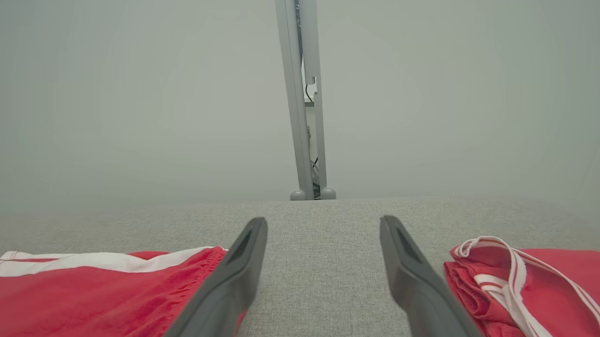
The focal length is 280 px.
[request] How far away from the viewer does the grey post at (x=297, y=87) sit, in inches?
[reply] Approx. 24.8 in.
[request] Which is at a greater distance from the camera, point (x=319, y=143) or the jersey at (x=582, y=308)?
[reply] Point (x=319, y=143).
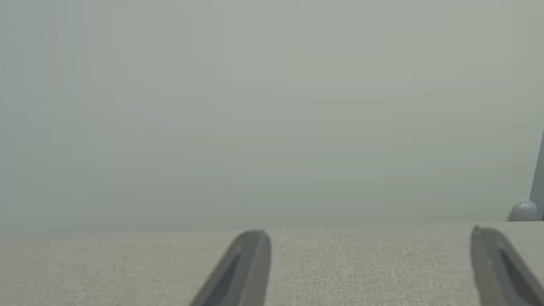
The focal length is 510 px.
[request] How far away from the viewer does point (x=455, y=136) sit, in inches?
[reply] Approx. 25.0 in.
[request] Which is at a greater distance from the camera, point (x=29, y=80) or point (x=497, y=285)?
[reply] Point (x=29, y=80).
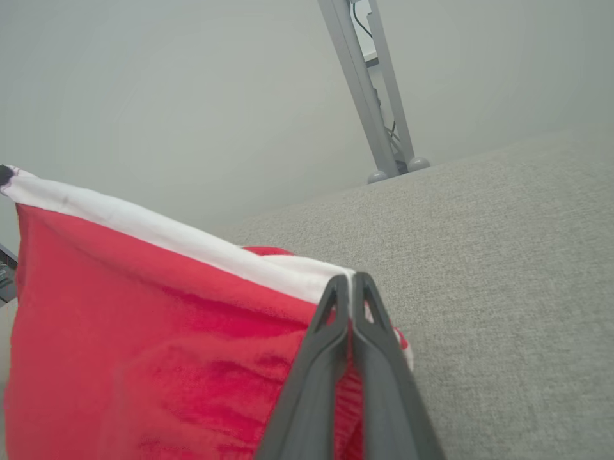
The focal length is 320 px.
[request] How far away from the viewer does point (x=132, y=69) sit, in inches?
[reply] Approx. 22.6 in.
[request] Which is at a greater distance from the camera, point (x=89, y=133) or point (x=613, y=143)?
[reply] Point (x=89, y=133).
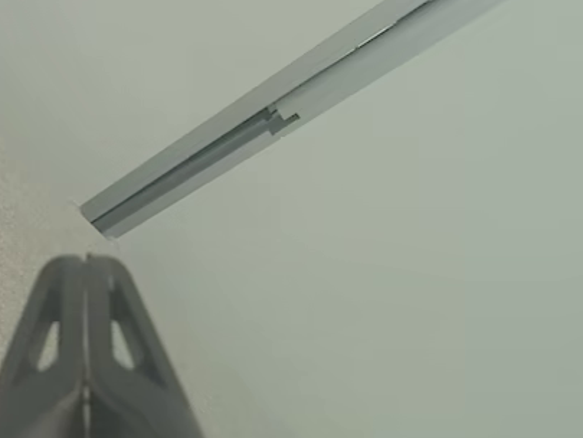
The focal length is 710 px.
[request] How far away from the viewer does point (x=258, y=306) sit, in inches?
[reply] Approx. 38.2 in.
